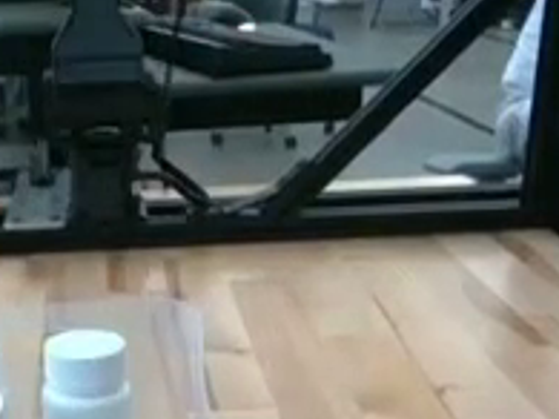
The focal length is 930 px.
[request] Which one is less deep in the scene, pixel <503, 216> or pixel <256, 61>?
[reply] I'd say pixel <503, 216>.
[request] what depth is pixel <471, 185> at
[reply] I'd say 33 inches.
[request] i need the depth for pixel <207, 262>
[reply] Pixel <207, 262> sits about 28 inches away.
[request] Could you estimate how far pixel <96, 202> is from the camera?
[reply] Around 29 inches.
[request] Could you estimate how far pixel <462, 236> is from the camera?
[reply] It's 31 inches away.
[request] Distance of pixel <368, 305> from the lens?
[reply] About 25 inches.
